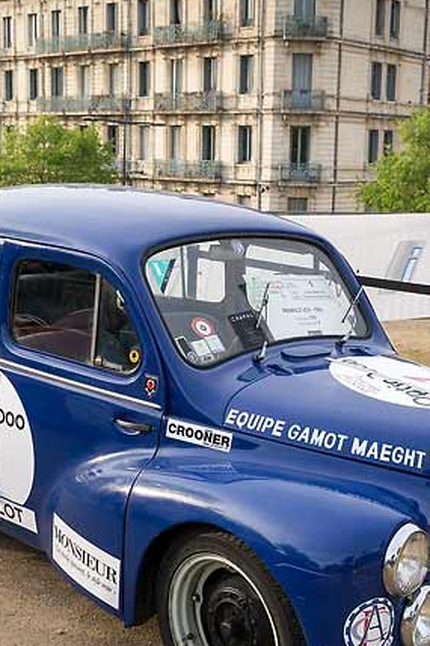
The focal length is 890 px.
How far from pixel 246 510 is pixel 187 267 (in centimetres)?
113

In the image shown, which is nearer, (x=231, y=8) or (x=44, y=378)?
(x=44, y=378)

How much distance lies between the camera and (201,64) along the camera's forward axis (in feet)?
74.5

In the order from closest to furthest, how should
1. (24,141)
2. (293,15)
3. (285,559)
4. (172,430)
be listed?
(285,559) < (172,430) < (24,141) < (293,15)

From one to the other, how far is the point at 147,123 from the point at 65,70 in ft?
21.3

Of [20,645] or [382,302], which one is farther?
[382,302]

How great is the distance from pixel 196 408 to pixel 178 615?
0.72m

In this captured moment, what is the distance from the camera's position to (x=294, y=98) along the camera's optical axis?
108 feet

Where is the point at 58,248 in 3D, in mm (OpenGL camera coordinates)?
(-647, 309, -3694)

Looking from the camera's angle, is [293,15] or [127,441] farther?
[293,15]

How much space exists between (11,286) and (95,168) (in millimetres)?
32560

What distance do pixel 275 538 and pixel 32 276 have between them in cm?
168

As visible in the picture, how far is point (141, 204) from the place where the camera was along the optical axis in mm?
3920

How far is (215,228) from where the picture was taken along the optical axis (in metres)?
3.74

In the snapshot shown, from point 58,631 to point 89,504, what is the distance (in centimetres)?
64

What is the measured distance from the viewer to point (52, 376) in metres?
3.62

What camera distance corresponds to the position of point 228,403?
10.5ft

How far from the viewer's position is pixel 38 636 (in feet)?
11.5

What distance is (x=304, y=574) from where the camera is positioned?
2.65 meters

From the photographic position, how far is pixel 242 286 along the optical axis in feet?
12.0

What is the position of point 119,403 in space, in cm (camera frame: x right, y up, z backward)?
(-36, -31, -339)

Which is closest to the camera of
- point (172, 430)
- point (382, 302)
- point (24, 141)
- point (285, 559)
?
point (285, 559)

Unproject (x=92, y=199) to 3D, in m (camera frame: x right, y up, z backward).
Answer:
(-0.55, 0.56, -4.04)
